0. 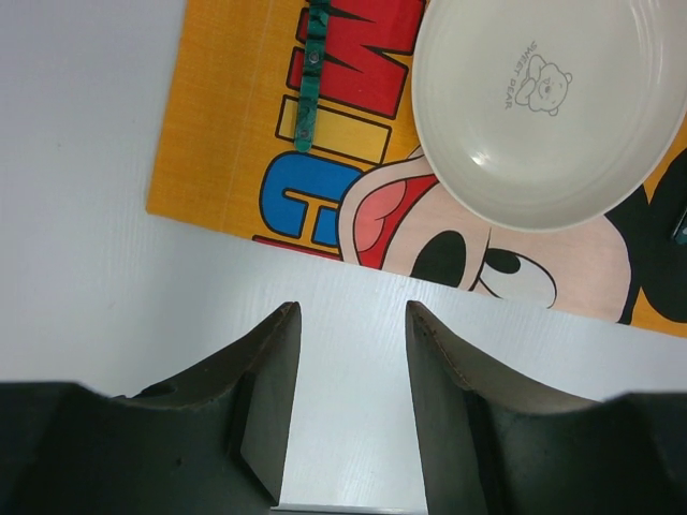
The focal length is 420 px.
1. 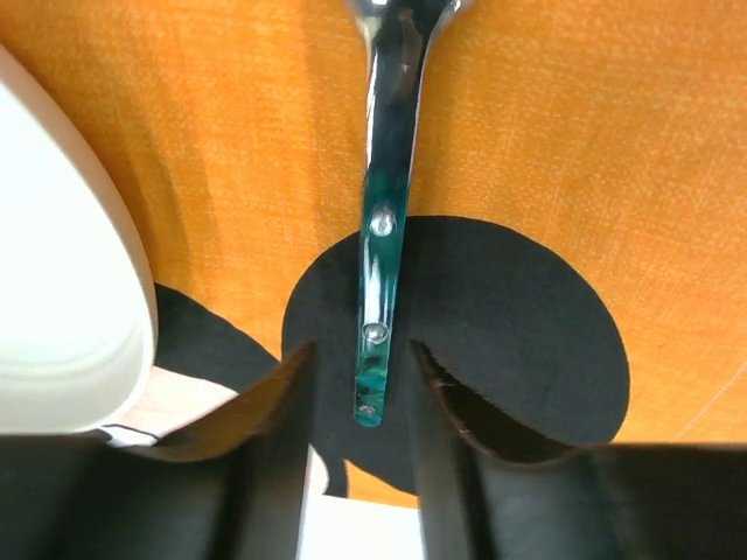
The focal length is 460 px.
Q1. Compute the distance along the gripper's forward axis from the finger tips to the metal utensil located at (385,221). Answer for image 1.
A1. roughly 0.011 m

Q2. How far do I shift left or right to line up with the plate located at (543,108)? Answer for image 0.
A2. right: 0.134 m

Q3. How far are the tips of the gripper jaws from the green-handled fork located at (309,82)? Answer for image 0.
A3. roughly 0.172 m

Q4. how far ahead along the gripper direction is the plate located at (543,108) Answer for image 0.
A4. roughly 0.189 m

